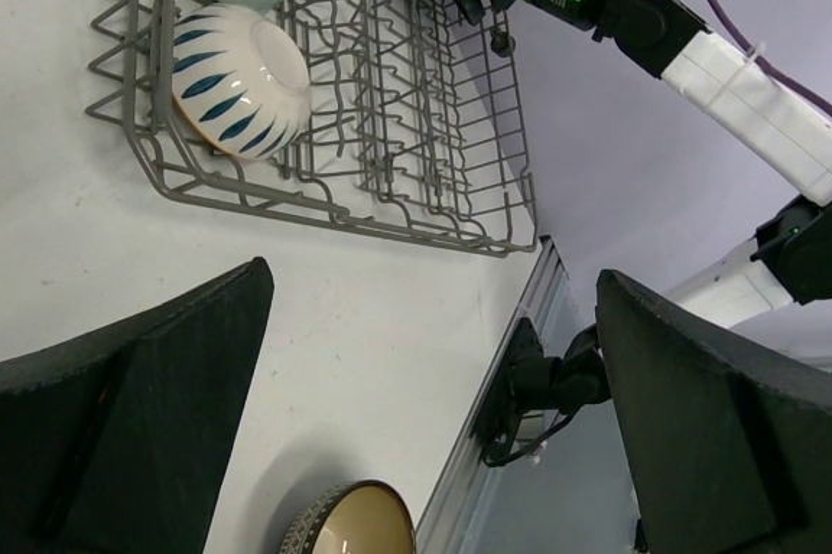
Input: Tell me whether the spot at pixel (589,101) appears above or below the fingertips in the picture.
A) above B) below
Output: A
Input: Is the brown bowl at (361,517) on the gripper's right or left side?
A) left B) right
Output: A
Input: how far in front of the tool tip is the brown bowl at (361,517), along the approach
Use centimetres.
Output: 0.6cm
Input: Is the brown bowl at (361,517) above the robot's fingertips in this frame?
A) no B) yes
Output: A
